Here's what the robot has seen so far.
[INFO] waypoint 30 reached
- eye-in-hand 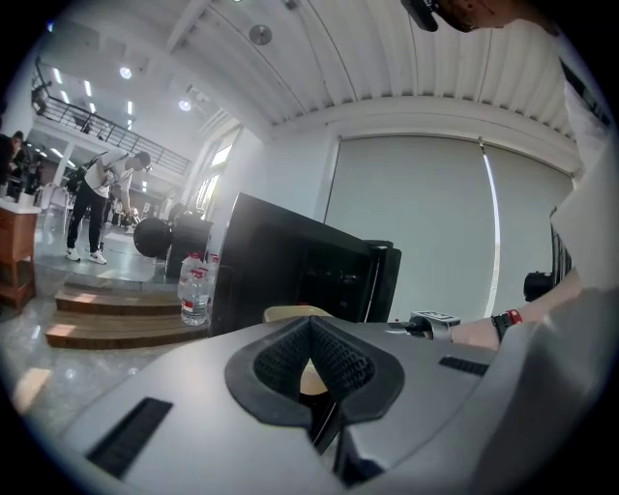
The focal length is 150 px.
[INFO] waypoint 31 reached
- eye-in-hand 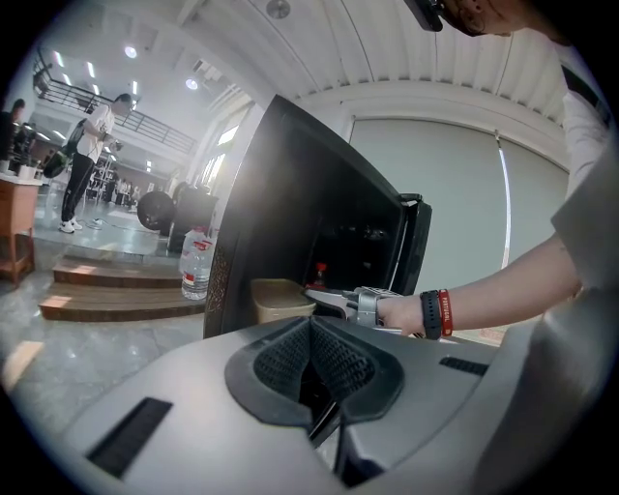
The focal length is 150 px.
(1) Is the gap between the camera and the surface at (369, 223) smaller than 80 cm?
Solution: yes
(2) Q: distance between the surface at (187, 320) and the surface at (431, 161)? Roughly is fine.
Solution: 315 cm
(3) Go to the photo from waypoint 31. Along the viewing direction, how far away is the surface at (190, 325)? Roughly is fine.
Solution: Around 102 cm.
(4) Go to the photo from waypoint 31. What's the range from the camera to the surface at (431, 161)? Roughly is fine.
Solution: The camera is 132 cm from the surface at (431, 161).
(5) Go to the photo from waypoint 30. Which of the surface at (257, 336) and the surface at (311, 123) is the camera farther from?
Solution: The surface at (311, 123) is deeper.
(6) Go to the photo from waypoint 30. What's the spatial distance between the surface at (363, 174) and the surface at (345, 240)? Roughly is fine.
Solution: About 184 cm, straight-line.
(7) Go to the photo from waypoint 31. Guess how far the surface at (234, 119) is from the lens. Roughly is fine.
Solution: Depth: 304 cm.
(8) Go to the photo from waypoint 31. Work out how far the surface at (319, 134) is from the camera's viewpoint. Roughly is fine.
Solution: Its depth is about 21 cm.
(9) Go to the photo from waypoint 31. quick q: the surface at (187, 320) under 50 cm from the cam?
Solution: no
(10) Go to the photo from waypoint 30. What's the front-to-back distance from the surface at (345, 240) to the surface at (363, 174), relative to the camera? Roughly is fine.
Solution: Roughly 144 cm.
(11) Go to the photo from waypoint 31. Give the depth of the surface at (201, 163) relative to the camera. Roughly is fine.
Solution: Close to 328 cm.
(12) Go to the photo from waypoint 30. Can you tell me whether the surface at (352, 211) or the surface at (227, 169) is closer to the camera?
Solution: The surface at (352, 211) is closer to the camera.
